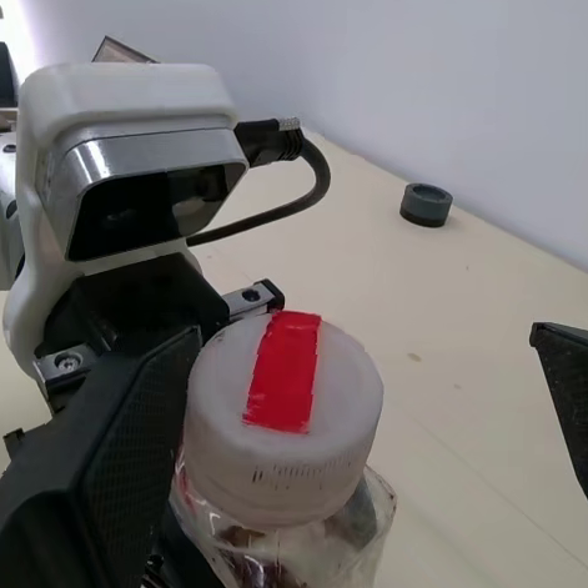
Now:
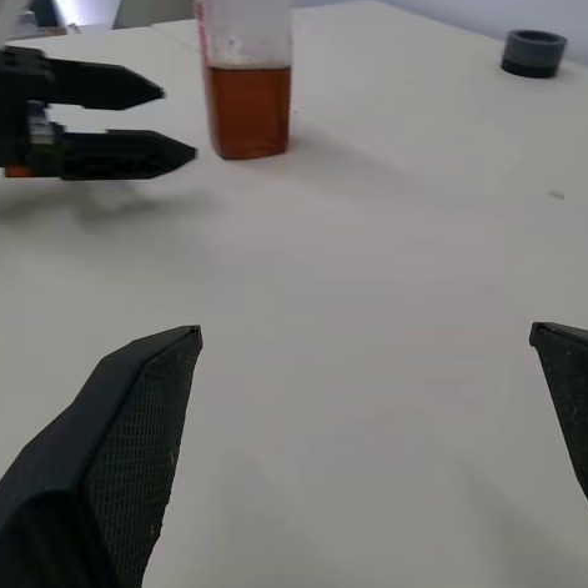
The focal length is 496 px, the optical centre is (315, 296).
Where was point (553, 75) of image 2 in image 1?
[443, 224]
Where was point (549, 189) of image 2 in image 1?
[416, 346]
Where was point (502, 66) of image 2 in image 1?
[401, 213]
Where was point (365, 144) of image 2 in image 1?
hidden
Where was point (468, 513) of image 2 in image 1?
out of view
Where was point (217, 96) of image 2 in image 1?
hidden
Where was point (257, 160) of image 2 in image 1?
hidden
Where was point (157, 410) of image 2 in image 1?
on the gripper
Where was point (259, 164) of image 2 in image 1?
hidden
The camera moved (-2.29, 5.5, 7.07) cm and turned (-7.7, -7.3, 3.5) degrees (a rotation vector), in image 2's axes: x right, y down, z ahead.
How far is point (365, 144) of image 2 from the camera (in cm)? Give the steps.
Match in image 1: hidden, so can't triangulate
Depth ≈ 38.4 cm
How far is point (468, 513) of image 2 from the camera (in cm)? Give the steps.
Match in image 1: out of view, so can't triangulate
Depth ≈ 14.3 cm
